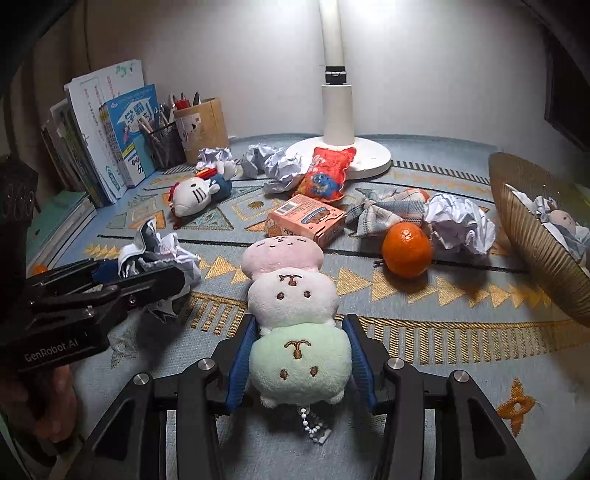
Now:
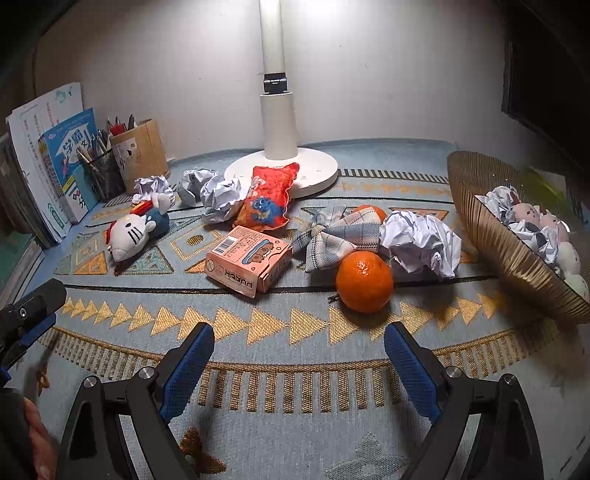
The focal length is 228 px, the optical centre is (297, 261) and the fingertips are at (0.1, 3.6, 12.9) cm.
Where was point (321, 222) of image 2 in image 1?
[373, 198]
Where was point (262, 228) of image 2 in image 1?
[319, 200]
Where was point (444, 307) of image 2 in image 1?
[476, 288]
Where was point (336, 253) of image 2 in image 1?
[384, 223]
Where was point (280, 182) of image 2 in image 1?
[338, 162]
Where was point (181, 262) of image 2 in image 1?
[241, 221]
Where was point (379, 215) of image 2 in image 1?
[424, 196]
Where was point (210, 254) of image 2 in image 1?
[271, 214]
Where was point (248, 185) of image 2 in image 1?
[309, 162]
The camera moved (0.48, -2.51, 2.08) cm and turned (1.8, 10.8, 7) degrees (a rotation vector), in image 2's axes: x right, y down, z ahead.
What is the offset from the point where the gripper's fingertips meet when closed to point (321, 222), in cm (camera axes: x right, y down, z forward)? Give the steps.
In image 1: (373, 198)
Lens distortion: too large to triangulate
Estimated depth ≈ 18.8 cm
Right of the camera = (x - centre x) · depth / focal length = (321 - 297) · 18.8 / 228 = 2.0 cm
Down from the camera = (y - centre y) · depth / focal length = (222 - 261) · 18.8 / 228 = -3.2 cm
Offset = (right, down, depth) - fingertips = (2.0, -3.2, 18.8) - (0.1, 3.6, 12.9) = (1.9, -6.8, 5.9) cm
Between the fingers? no
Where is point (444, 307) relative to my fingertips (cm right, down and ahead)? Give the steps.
In image 1: (476, 288)
Lens distortion: too large to triangulate
Estimated depth ≈ 14.8 cm
Right of the camera ≈ 11.4 cm
Down from the camera ≈ 3.6 cm
Offset = (right, down, depth) - fingertips = (11.4, 3.6, 14.8) - (0.1, 3.6, 12.9) = (11.3, 0.0, 1.9) cm
Between the fingers? no
